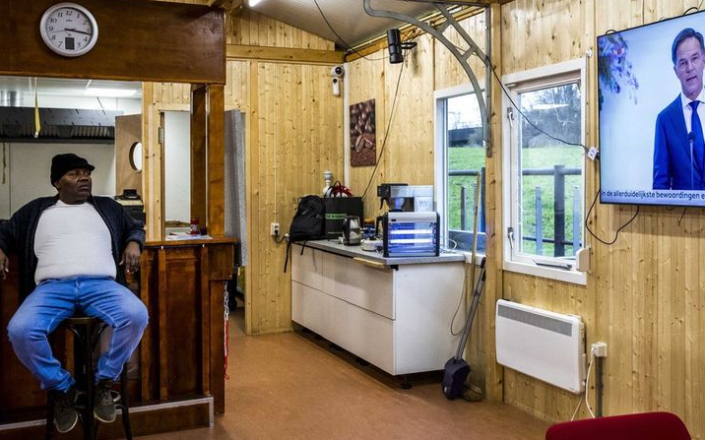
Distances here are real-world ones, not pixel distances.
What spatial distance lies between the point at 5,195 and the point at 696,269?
8.75 m

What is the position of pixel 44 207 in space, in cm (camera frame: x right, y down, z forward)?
(-165, -7, 420)

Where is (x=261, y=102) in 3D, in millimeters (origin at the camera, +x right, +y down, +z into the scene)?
(-878, -1139, 7442)

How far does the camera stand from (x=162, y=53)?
4.73 m

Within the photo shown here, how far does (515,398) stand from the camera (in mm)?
4887

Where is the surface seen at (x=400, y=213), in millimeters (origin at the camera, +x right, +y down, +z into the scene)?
(349, -50, 5463)

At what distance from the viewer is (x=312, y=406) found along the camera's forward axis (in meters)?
5.05

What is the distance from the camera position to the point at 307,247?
23.1ft

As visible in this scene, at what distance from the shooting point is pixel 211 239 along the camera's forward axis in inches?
190

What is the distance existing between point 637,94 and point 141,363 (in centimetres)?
325

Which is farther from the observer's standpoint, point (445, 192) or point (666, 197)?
point (445, 192)

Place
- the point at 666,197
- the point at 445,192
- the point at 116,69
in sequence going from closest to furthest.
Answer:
the point at 666,197 → the point at 116,69 → the point at 445,192

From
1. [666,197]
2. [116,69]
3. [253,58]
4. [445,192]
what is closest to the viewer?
[666,197]

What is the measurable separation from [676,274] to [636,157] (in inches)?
23.8

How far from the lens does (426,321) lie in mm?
5410

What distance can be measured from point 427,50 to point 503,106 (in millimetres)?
1259

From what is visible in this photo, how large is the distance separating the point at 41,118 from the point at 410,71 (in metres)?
5.30

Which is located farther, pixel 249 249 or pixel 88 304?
pixel 249 249

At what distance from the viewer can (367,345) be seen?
19.0ft

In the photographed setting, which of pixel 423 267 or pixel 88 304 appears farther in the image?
pixel 423 267

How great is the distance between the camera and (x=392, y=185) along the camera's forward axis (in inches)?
229

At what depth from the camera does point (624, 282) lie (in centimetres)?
392

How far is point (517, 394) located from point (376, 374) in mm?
1317
